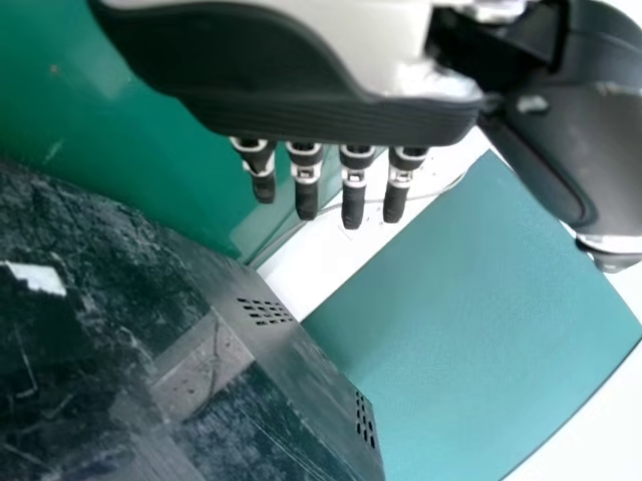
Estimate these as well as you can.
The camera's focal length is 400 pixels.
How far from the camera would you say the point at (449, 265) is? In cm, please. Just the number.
58.2

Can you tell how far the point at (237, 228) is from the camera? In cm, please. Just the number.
44.7

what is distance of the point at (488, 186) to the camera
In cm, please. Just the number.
58.1

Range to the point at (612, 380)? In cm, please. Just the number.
48.5

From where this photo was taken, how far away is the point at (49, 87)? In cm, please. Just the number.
16.3

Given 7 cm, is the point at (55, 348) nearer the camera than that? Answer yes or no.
no

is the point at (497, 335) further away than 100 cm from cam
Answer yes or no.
no

